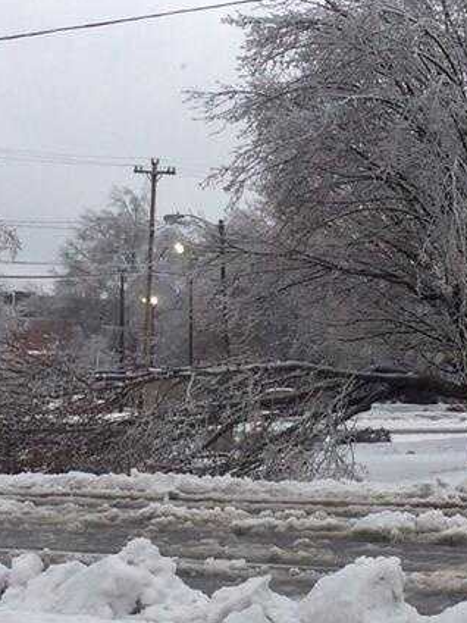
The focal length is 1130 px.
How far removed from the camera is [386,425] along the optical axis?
135 ft

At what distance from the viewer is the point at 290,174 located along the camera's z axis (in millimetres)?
17665

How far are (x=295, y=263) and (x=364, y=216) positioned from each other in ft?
4.71

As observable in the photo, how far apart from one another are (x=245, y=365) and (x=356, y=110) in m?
4.21

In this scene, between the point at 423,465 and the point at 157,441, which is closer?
the point at 157,441

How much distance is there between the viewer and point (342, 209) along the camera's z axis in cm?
1789

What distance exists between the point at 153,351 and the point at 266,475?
2928cm

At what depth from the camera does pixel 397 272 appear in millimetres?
18388

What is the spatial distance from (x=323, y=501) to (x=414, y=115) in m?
7.31

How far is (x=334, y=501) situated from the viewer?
11.4 metres

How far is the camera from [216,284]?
19.6 metres

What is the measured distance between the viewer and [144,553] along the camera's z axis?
7.17 metres

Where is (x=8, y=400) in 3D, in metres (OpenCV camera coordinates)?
(-3.24, 1.27, 16.50)

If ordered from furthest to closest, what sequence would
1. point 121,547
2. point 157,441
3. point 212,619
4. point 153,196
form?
point 153,196 > point 157,441 > point 121,547 > point 212,619

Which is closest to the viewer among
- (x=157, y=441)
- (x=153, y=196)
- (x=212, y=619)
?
(x=212, y=619)

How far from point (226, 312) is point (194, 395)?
356 cm

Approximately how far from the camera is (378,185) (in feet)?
56.7

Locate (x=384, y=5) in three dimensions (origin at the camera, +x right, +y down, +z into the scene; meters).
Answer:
(2.30, -4.69, 17.05)

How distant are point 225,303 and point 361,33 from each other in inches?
206

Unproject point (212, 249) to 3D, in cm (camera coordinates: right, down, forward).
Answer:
(-37, -108, 1951)

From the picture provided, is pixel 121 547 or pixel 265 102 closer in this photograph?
pixel 121 547

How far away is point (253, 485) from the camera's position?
42.7ft
